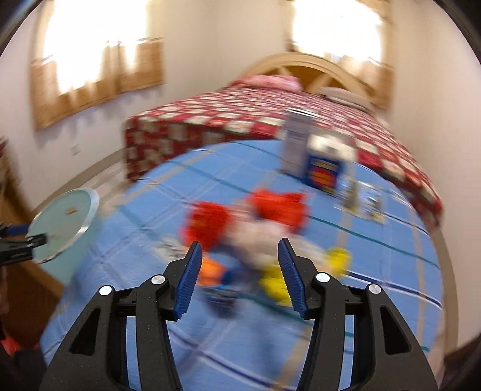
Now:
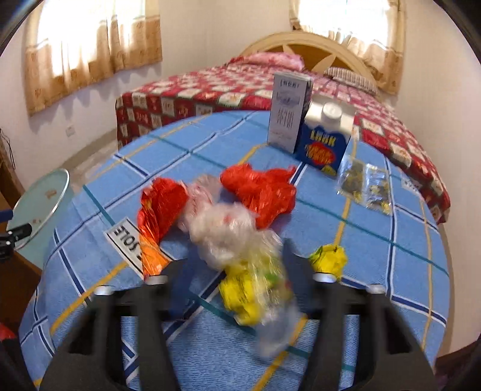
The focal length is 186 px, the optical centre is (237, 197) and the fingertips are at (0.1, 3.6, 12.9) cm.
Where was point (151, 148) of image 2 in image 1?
[180, 174]
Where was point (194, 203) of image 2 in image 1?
[233, 221]
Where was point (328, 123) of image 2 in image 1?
[327, 151]
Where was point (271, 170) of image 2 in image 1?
[287, 193]
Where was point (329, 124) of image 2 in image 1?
[328, 153]
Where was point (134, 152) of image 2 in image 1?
[165, 177]
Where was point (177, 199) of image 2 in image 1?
[218, 218]
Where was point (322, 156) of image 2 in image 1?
[323, 179]
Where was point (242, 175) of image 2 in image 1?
[263, 197]
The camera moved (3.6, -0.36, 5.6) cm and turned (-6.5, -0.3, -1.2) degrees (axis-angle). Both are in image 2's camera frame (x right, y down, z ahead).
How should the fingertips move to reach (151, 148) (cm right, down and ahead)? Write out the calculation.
In image 1: (180, 174)
Lens distortion: too large to triangulate
Depth by eye ≈ 28.4 cm
Right of the camera ≈ -14.6 cm
Down from the camera ≈ -8.3 cm
From the fingertips = (right, down, depth) − fingertips = (-14.6, -8.3, 28.4) − (0.1, 3.6, 12.9) = (-14.7, -11.9, 15.5) cm
Between the fingers? no
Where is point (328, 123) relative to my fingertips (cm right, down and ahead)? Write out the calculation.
In image 1: (327, 151)
Lens distortion: too large to triangulate
Depth by eye ≈ 22.5 cm
Right of the camera ≈ 12.8 cm
Down from the camera ≈ -10.5 cm
From the fingertips = (right, down, depth) − fingertips = (12.8, -10.5, 22.5) − (0.1, 3.6, 12.9) = (12.7, -14.1, 9.6) cm
Between the fingers? no
